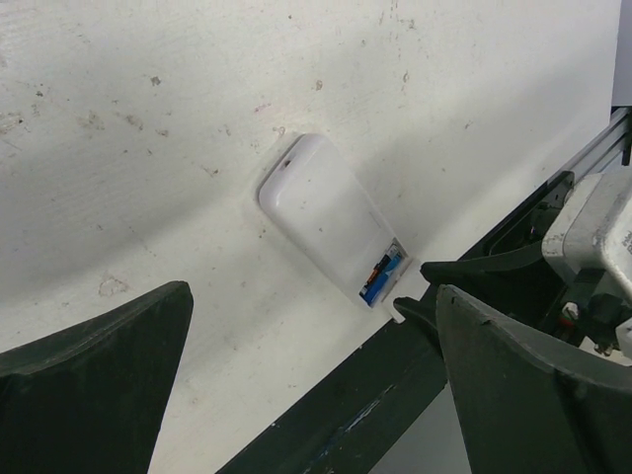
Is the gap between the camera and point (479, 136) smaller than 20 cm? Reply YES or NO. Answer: NO.
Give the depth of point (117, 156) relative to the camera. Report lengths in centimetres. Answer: 18.8
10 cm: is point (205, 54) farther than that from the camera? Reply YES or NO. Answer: YES.
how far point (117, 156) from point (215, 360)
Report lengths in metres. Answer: 0.125
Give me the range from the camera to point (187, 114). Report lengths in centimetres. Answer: 20.3
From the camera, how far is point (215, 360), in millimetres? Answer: 247
